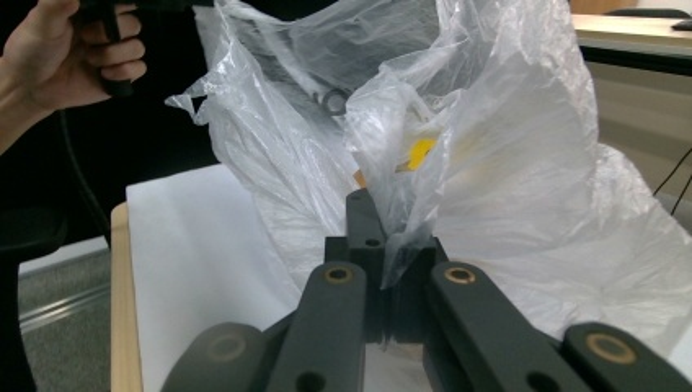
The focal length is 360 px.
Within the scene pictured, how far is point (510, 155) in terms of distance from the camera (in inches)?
4.24

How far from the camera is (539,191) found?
11.2 centimetres

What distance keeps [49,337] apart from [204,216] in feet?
3.816

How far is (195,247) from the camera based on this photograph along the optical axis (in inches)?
15.93

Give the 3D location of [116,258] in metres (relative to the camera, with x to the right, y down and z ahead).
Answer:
(-0.266, 0.074, 0.410)

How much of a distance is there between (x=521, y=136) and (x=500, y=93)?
0.016 m

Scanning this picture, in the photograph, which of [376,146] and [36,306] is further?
[36,306]

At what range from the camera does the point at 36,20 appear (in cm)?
27.8

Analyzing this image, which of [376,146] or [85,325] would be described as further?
[85,325]

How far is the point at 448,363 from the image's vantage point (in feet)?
0.210

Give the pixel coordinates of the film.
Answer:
(408, 237)

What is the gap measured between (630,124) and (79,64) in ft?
5.440

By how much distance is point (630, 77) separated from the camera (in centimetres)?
128.5

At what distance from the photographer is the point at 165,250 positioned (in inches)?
15.83

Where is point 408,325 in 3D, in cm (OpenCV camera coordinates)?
(1.4, 3.0, 8.0)

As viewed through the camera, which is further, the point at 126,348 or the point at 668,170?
the point at 668,170

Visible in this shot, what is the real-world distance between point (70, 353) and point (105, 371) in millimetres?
157

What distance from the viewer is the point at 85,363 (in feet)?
3.559
